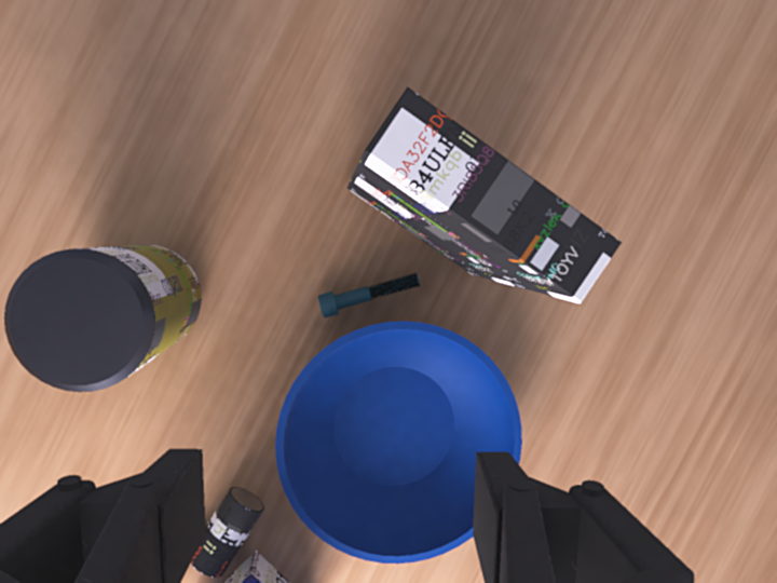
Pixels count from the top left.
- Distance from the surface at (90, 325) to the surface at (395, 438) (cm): 21.3
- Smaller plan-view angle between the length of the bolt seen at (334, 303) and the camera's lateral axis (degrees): 15
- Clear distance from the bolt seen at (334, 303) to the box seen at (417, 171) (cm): 2.0
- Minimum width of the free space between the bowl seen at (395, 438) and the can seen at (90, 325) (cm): 7.1
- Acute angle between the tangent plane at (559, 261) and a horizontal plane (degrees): 0
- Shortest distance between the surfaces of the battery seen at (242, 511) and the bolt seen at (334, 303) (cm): 12.5
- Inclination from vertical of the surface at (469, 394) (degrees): 50
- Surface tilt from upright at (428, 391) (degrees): 90
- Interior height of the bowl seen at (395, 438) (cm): 3.6
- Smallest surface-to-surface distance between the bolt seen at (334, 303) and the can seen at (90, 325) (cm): 7.3
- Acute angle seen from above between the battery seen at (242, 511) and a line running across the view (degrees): 57
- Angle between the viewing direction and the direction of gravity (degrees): 7
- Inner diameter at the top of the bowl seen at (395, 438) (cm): 14.1
